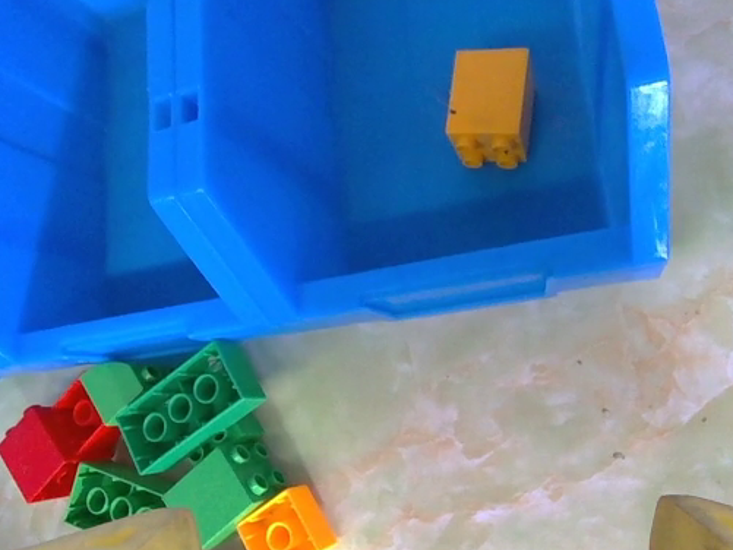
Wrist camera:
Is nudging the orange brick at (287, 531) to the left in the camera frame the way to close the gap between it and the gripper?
no
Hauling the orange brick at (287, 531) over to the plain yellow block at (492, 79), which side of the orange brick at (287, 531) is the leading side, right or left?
right
